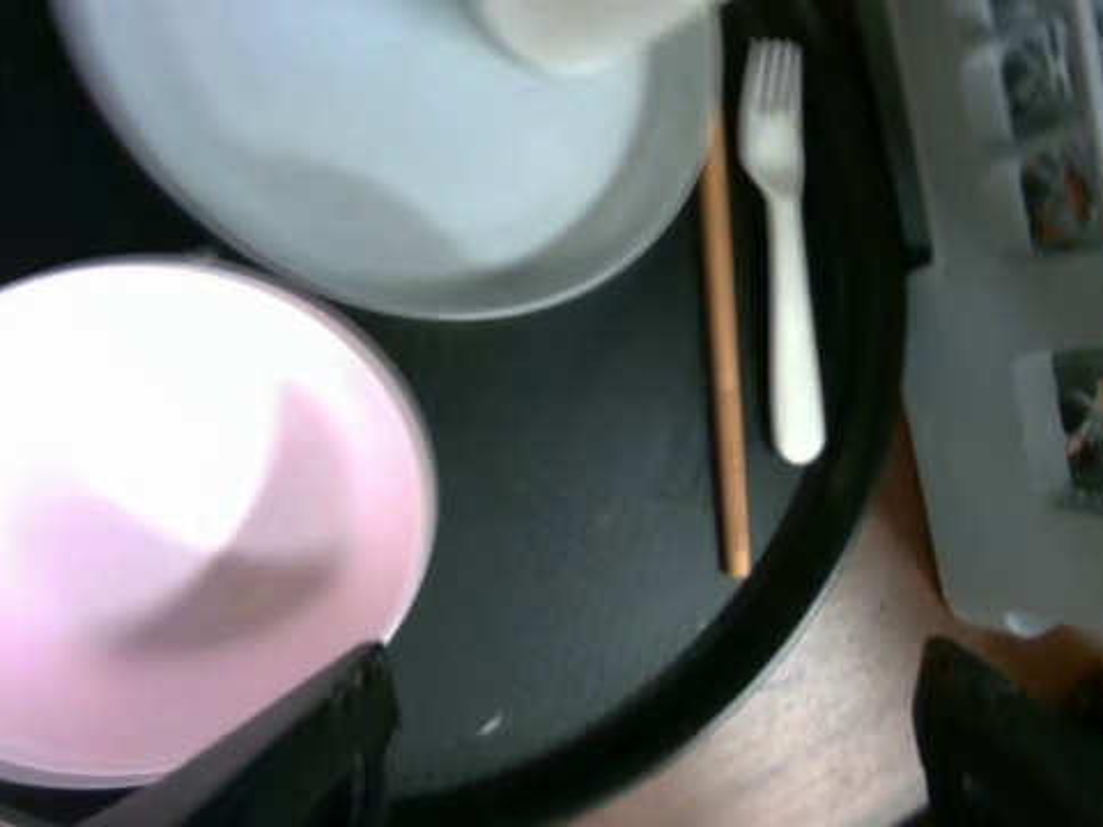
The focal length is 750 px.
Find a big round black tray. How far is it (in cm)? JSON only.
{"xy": [584, 642], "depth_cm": 27.1}
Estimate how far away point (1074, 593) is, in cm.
29.3
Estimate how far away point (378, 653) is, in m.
0.095
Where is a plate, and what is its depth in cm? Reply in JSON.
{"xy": [442, 182], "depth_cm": 24.3}
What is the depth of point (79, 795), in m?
0.199
